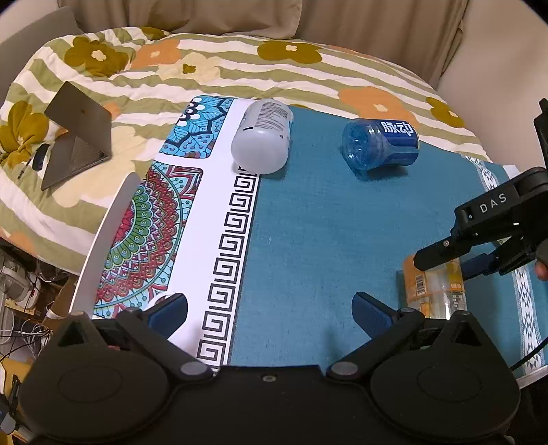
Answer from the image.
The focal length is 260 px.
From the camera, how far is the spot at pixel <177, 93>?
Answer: 66.8 centimeters.
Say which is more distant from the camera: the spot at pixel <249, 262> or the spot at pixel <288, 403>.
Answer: The spot at pixel <249, 262>.
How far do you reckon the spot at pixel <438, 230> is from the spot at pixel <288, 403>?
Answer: 31.3 centimeters.
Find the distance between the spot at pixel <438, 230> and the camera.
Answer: 27.6 centimeters.
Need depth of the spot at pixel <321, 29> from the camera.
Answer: 101.3 centimeters.
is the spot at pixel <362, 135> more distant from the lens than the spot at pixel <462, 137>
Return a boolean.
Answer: False
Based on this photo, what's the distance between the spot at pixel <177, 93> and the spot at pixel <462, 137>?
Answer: 100.6 centimeters.
